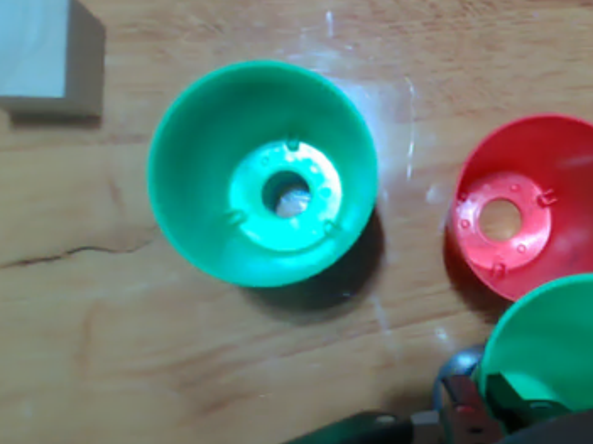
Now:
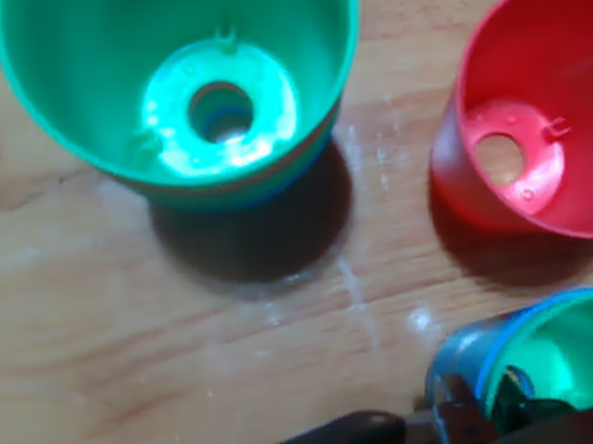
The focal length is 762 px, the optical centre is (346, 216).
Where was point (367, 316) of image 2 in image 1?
[392, 339]
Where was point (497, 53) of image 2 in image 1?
[494, 150]
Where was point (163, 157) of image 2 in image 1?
[243, 227]
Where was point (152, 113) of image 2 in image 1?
[237, 195]
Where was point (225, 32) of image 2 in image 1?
[291, 136]
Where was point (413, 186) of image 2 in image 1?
[431, 239]
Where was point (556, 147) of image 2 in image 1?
[547, 212]
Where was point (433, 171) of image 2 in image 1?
[447, 230]
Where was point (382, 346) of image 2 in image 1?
[404, 363]
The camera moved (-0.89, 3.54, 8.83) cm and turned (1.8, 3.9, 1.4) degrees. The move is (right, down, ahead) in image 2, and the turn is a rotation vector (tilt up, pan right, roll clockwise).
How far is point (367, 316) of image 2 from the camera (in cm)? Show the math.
Match in image 1: (392, 339)
Lens distortion: small
Corrected for the turn = (392, 339) rotated by (-1.8, -3.9, -1.4) degrees = (343, 363)
Shift in y = 363 - 316 = 47 px
Pixels from centre = 363 - 216 = 147 px
Depth = (focal length * move down - pixels from centre * move ahead) / shift = (762 * 3.54 - 147 * 8.83) / 47 = (2697.48 - 1298.01) / 47 = 1399.47 / 47 = 29.8 cm
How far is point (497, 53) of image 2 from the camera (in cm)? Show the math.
Match in image 1: (494, 150)
Lens distortion: small
Corrected for the turn = (494, 150) rotated by (-1.8, -3.9, -1.4) degrees = (439, 172)
Shift in y = 172 - 53 = 119 px
Pixels from centre = 172 - 216 = -44 px
Depth = (focal length * move down - pixels from centre * move ahead) / shift = (762 * 3.54 - (-44) * 8.83) / 119 = (2697.48 - (-388.52)) / 119 = 3086 / 119 = 25.9 cm
